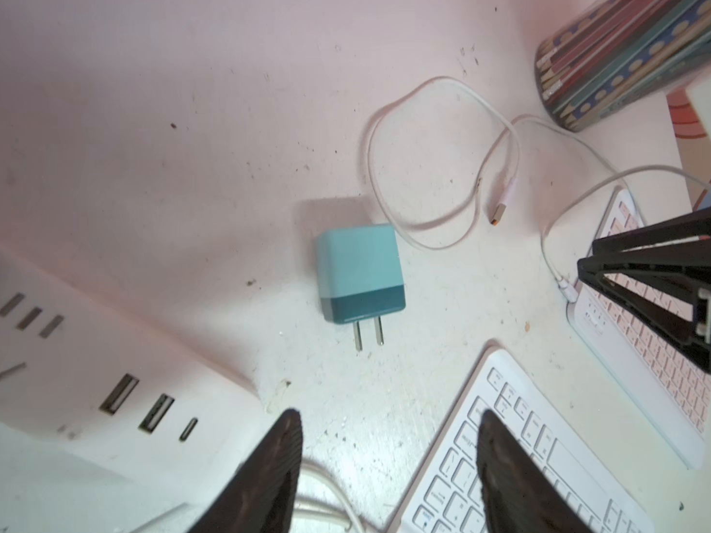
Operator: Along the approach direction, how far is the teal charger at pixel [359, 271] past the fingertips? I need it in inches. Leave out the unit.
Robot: 3.0
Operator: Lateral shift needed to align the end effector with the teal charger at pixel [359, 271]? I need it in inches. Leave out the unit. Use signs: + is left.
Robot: 0.5
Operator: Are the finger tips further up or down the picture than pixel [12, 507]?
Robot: up
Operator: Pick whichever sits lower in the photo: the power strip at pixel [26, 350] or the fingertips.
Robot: the fingertips
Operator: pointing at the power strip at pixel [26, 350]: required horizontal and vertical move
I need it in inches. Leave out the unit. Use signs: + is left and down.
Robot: (4.7, -0.4)
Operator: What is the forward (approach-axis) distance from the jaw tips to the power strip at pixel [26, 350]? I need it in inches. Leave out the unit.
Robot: 0.7
